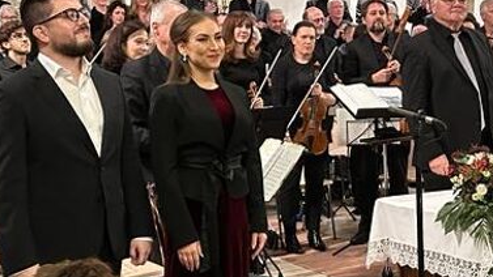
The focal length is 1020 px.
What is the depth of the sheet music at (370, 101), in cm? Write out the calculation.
Opposite edges: (331, 91), (401, 91)
Real size across the line of sight: about 33.2 cm
Size in the image = 401 - 331 = 70 px
Depth = focal length * real size / size in the image = 1020 * 33.2 / 70 = 483.8 cm
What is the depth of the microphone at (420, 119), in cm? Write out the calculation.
Opposite edges: (389, 112), (446, 125)
Real size across the line of sight: about 22.2 cm
Size in the image = sqrt((446 - 389)^2 + (125 - 112)^2) = 58 px
Depth = focal length * real size / size in the image = 1020 * 22.2 / 58 = 390.4 cm
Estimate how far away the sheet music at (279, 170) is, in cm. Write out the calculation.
Opposite edges: (302, 145), (265, 201)
Real size across the line of sight: about 32.5 cm
Size in the image = sqrt((302 - 265)^2 + (201 - 145)^2) = 67 px
Depth = focal length * real size / size in the image = 1020 * 32.5 / 67 = 494.8 cm
